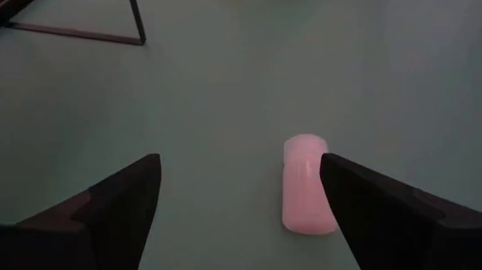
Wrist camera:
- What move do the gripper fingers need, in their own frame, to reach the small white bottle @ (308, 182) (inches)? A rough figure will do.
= right 2 / down 2 / forward 2
